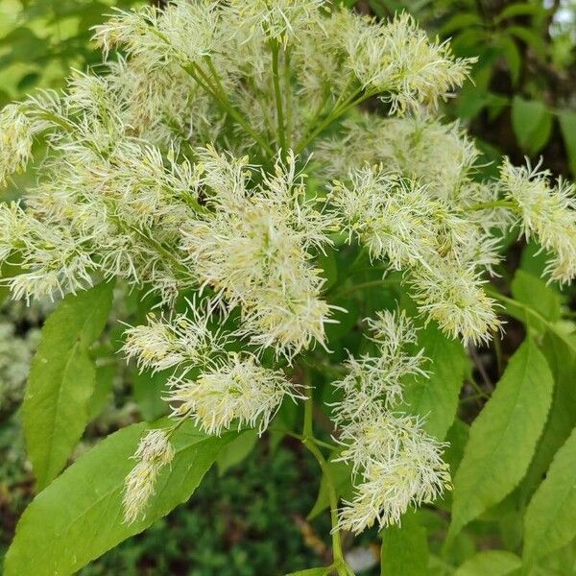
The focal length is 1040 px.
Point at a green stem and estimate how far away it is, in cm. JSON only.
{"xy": [277, 93], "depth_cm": 38.0}
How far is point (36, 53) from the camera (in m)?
0.482
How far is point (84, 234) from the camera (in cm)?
36.0
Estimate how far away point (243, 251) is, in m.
0.301
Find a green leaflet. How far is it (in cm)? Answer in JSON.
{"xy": [63, 381], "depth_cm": 39.1}
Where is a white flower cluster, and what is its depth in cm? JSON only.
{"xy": [386, 432], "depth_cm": 34.8}
